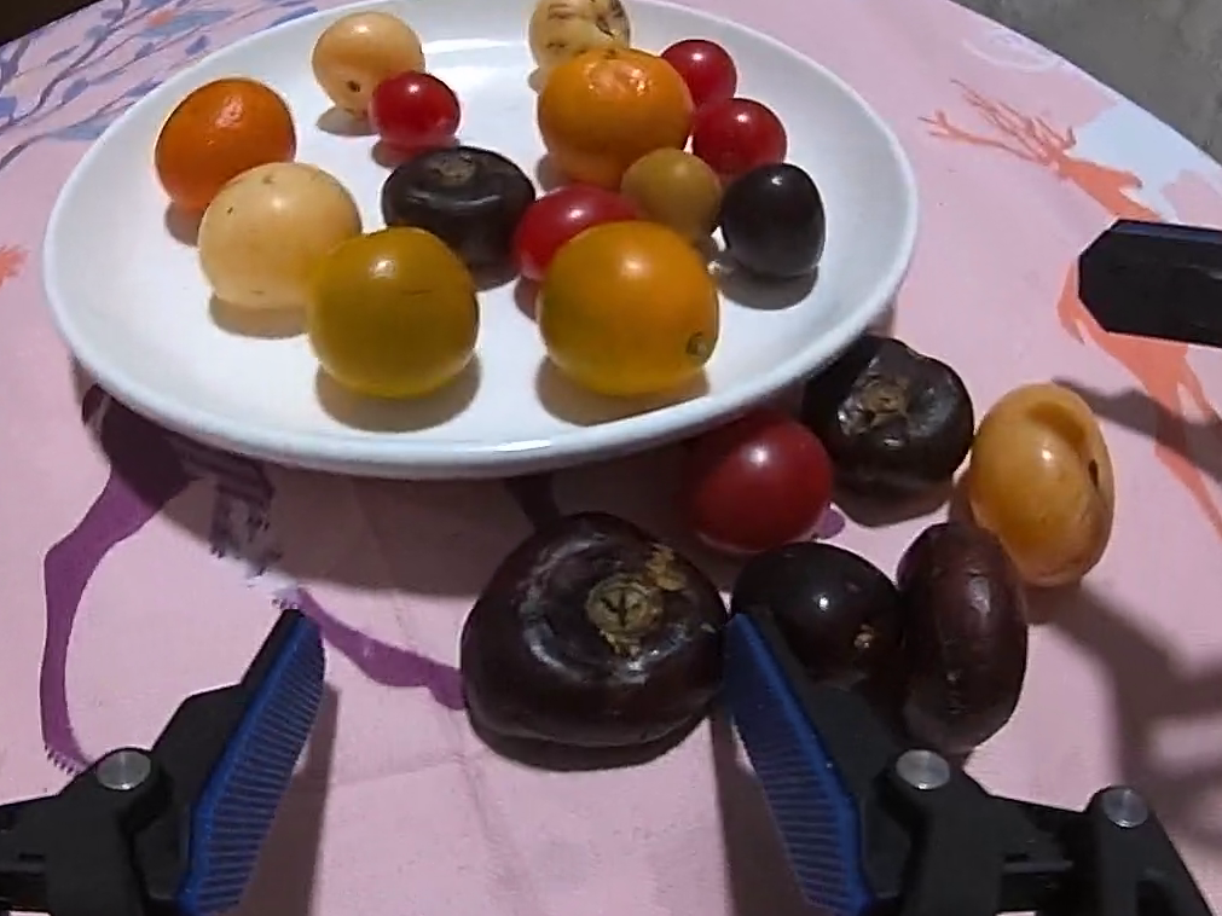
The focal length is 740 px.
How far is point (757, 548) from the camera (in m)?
0.137
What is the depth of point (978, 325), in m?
0.189
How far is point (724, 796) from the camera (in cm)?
11.8
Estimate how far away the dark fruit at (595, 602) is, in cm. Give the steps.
Physical size ≈ 4.1 cm
Edge pixels: (583, 748), (603, 513)
Size in the image = √((603 − 583)² + (748 − 513)²) = 236 px
Depth = focal length × physical size ÷ size in the image = 740 × 4.1 ÷ 236 = 12.9 cm
